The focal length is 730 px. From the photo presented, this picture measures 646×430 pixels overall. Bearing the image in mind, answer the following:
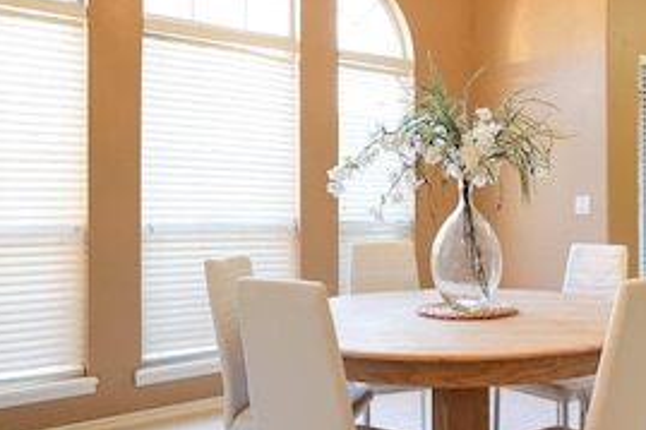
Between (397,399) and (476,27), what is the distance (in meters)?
2.66

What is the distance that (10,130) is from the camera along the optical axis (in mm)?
3800

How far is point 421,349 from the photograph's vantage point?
2.00m

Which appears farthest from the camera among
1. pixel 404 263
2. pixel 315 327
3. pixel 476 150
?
pixel 404 263

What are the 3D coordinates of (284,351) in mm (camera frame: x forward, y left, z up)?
(1910, 81, -345)

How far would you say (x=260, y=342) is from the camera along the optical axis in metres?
1.98

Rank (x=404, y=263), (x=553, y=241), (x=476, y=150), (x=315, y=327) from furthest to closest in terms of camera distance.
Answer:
(x=553, y=241) > (x=404, y=263) > (x=476, y=150) > (x=315, y=327)

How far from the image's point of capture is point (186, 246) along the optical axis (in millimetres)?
4247

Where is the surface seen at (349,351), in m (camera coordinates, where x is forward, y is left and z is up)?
(2.03, -0.09, -0.37)

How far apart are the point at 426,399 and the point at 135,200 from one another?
5.99 feet

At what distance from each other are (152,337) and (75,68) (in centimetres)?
143

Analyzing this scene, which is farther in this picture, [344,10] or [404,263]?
[344,10]

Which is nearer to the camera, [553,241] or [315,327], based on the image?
[315,327]

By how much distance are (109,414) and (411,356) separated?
2501 millimetres

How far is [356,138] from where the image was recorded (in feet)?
15.6

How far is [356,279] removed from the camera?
3.57m

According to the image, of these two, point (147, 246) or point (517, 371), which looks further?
point (147, 246)

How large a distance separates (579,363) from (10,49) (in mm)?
3058

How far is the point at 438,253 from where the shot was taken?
2.61 meters

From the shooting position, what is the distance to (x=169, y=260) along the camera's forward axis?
4.21 metres

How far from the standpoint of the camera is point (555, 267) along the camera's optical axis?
455 cm

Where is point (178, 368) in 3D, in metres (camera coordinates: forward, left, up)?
(4.18, 0.73, -0.82)

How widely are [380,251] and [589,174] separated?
1.56 metres
